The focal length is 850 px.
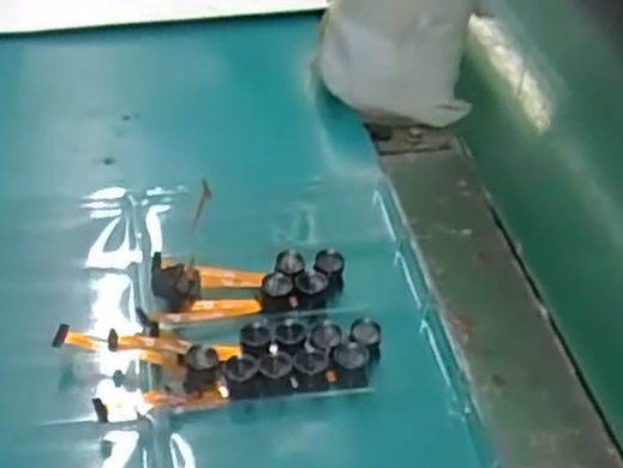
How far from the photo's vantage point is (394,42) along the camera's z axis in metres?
0.429

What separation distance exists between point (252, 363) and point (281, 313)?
0.094 feet

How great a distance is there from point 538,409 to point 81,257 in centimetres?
21.1

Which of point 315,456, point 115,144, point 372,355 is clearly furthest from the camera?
point 115,144

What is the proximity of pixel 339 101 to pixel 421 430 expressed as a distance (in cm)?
20.3

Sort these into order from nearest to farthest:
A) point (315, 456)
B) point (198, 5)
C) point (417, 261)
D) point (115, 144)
point (315, 456), point (417, 261), point (115, 144), point (198, 5)

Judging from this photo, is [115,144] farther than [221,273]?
Yes

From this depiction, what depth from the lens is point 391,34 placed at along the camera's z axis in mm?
429

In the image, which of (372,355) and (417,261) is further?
(417,261)

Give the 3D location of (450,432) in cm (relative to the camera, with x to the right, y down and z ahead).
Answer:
(5.5, 7.9, 33.5)

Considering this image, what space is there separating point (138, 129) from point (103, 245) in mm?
98

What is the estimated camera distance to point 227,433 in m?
0.326

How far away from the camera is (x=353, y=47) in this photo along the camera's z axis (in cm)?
44.2

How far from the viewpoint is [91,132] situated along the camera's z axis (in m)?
0.454

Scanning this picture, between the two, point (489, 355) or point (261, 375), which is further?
point (489, 355)

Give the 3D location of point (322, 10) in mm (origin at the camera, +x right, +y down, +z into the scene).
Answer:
(6, -139, 542)

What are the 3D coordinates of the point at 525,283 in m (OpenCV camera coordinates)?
(0.100, 0.024, 0.410)

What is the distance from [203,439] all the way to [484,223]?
18.4 cm

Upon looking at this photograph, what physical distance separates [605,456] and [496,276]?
101 mm

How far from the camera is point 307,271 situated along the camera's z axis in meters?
0.374

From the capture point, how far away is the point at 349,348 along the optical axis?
34.8cm

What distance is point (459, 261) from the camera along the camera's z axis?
0.414 meters

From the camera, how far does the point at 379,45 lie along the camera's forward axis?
1.424ft
